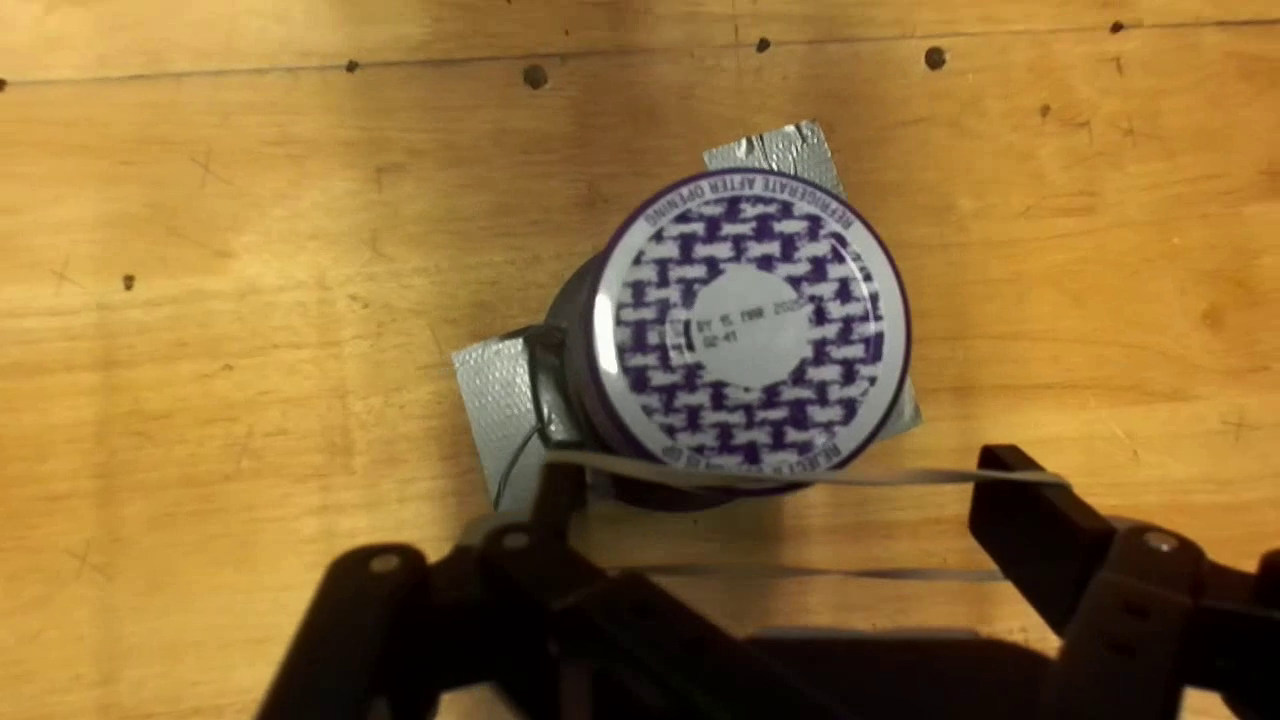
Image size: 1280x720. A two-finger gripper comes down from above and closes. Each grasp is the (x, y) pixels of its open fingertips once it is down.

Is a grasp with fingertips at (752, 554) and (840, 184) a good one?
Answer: Yes

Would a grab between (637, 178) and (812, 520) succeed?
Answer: Yes

